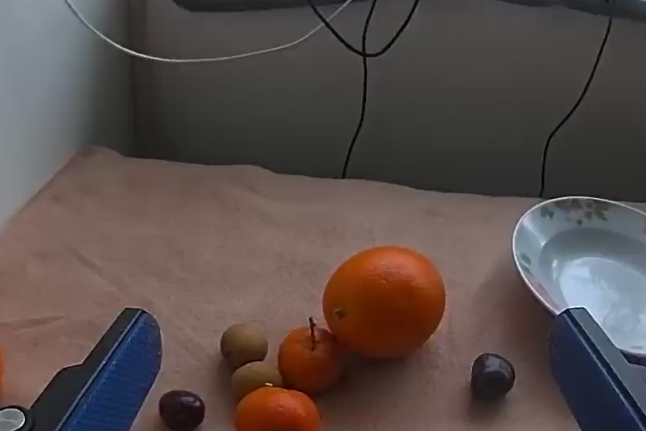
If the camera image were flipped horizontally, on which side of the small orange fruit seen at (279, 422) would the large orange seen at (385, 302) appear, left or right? left
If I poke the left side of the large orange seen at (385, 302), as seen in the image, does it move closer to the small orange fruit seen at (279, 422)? no
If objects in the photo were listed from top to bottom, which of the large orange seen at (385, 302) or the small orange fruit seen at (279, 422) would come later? the small orange fruit
